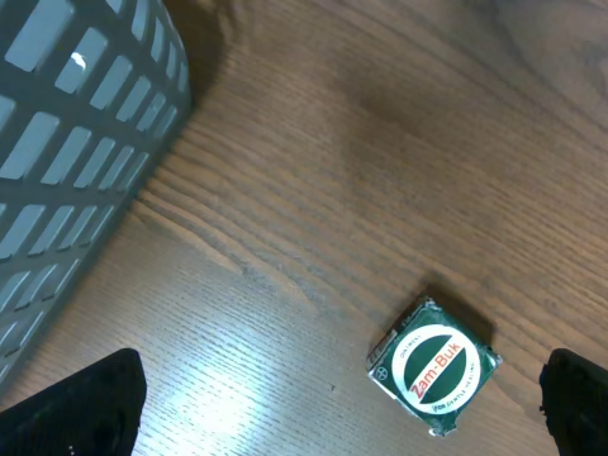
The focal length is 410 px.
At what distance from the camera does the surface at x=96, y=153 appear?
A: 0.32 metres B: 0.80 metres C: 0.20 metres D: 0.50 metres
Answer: C
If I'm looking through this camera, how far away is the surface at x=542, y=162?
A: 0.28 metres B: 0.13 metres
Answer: A
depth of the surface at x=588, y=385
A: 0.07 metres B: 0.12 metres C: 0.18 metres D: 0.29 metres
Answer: A
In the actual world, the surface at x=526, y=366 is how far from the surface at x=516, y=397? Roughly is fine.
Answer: 0.02 metres
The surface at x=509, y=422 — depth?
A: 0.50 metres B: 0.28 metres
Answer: B
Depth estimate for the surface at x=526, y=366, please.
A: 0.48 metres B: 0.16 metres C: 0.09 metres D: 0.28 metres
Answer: D
